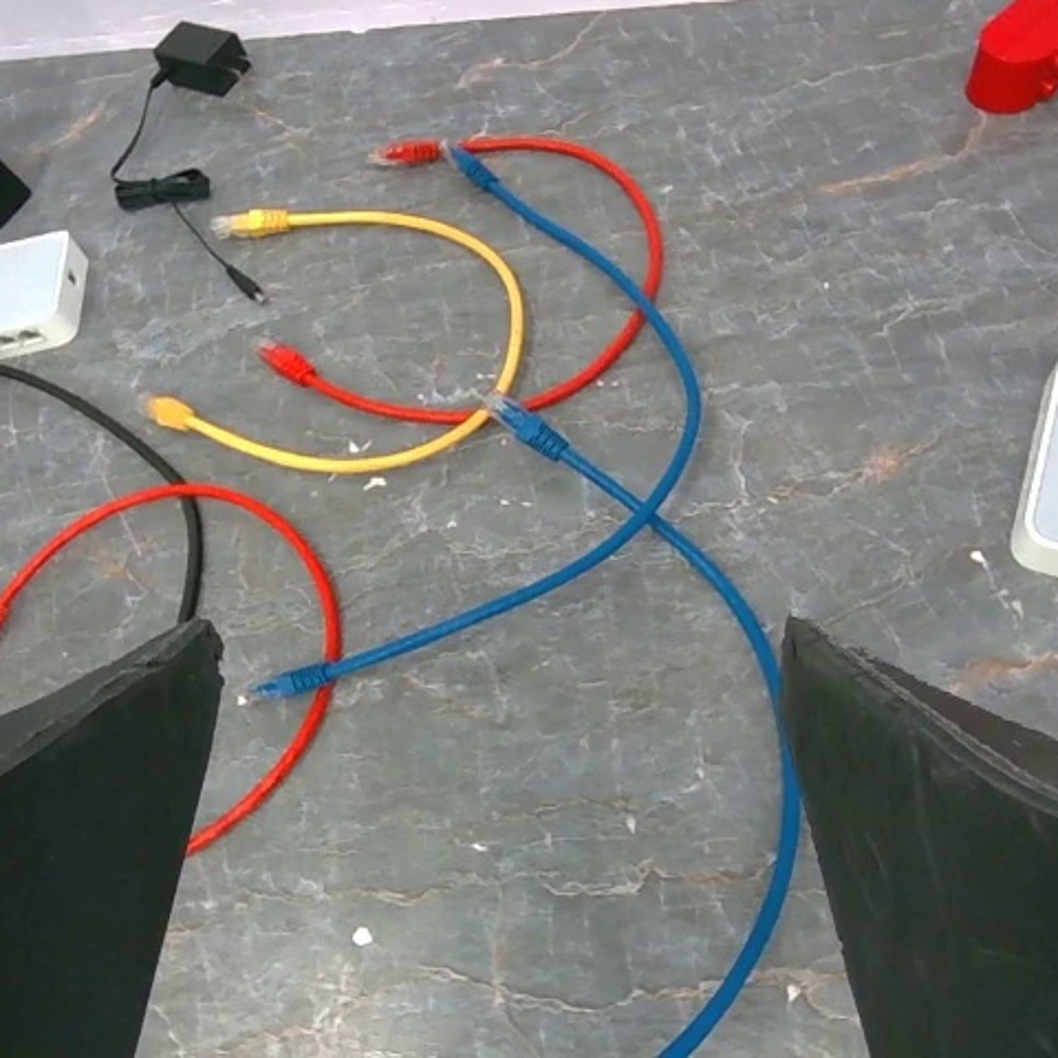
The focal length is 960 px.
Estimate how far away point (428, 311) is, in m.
0.504
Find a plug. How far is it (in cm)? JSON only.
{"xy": [201, 56], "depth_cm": 60.9}
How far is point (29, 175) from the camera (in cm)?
62.4
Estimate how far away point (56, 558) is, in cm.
47.3
